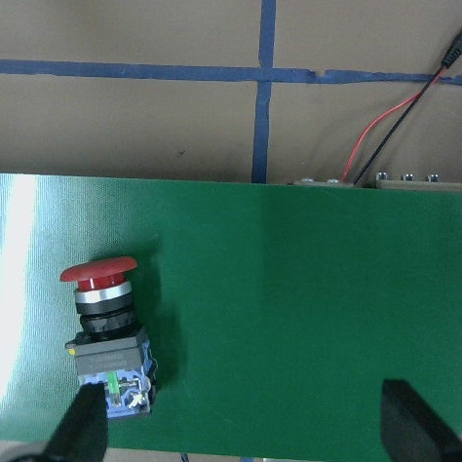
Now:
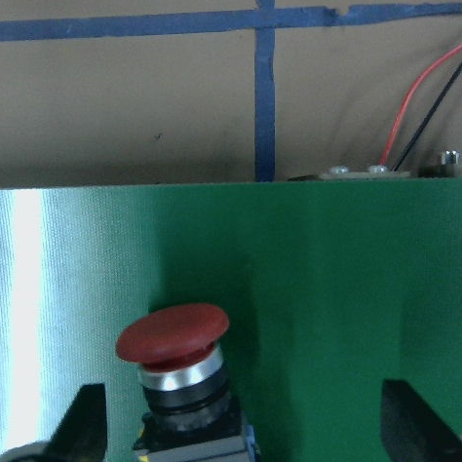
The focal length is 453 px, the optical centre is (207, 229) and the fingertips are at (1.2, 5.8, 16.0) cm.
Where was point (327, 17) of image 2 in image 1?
[309, 76]
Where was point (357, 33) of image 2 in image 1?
[330, 89]
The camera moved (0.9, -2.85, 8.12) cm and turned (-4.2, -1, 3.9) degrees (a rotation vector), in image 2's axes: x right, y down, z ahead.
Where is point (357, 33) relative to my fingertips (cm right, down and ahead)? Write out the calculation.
Same point in image 1: (330, 89)
Lens distortion: small
Without the rotation = (330, 89) rotated by (4.2, 1, -3.9) degrees = (331, 42)
Shift in x = 331 - 357 = -26 px
Pixels from centre = 331 - 207 = 124 px
Depth = (focal length * move right - pixels from centre * move ahead) / shift = (453 * 0.9 - 124 * 8.12) / (-26) = (407.7 - 1006.88) / (-26) = -599.18 / (-26) = 23.0 cm
Right of the camera = (x - centre x) * depth / focal length = (357 - 207) * 23.0 / 453 = 7.6 cm
Down from the camera = (y - centre y) * depth / focal length = (33 - 229) * 23.0 / 453 = -10.0 cm
From the fingertips = (right, down, depth) - fingertips = (7.6, -10.0, 23.0) - (1.2, 5.8, 16.0) = (6.4, -15.8, 7.0) cm
Between the fingers? no
